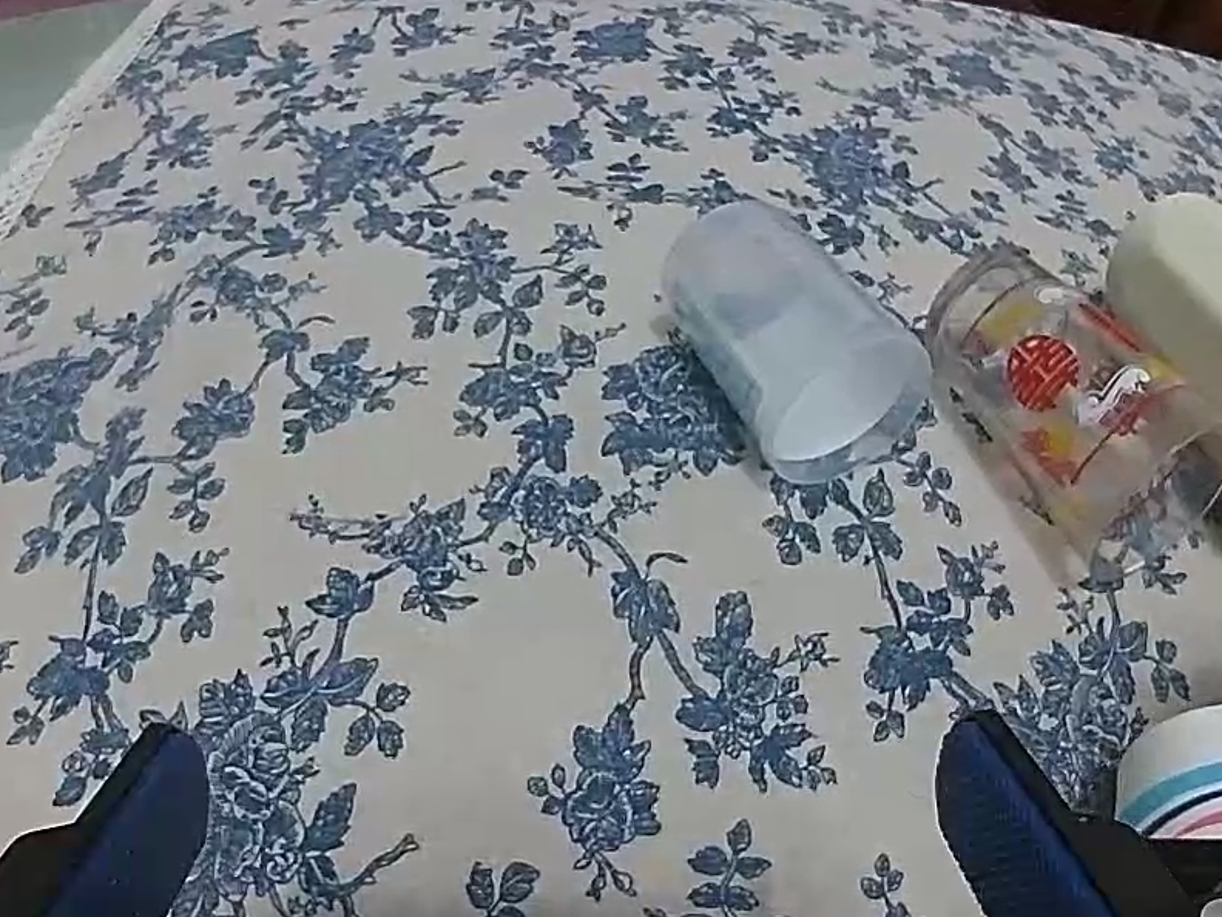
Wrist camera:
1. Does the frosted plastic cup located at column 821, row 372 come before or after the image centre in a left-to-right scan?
After
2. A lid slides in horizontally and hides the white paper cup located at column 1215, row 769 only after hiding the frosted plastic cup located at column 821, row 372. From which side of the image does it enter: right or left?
Left
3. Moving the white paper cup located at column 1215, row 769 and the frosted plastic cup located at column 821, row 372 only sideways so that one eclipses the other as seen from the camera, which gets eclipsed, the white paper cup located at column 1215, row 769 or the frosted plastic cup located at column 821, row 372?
The frosted plastic cup
